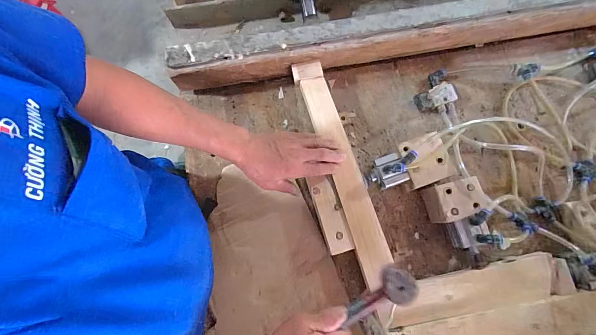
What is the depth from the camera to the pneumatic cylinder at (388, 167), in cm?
56.1
